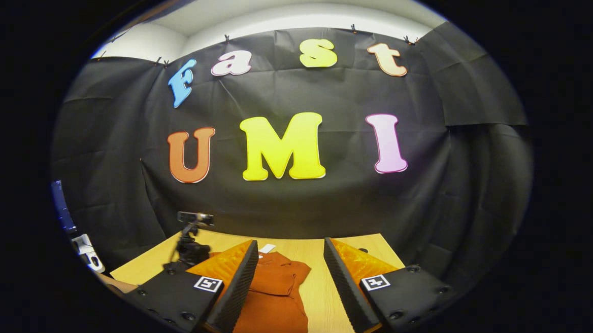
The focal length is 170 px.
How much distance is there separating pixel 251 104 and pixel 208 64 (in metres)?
0.476

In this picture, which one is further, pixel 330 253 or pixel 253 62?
pixel 253 62

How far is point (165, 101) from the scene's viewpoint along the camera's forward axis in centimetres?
68.1

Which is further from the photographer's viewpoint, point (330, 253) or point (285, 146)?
point (285, 146)

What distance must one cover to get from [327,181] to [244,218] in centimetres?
43.7

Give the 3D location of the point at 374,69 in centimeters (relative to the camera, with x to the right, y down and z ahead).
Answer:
(42.0, -58.6, 64.3)

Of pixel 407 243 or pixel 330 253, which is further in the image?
pixel 407 243

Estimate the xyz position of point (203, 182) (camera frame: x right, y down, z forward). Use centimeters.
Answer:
(-46.0, 9.0, 71.0)

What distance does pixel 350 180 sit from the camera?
654 mm

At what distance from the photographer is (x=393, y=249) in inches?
26.75

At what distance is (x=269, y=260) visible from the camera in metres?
0.523

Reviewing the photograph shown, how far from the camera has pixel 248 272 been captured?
0.095 meters

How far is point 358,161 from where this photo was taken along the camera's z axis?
0.653m

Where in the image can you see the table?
(320, 297)

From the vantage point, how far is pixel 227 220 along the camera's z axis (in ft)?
2.369

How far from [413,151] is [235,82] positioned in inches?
37.73

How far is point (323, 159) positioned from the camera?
26.12 inches

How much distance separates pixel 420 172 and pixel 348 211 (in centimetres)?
43.3
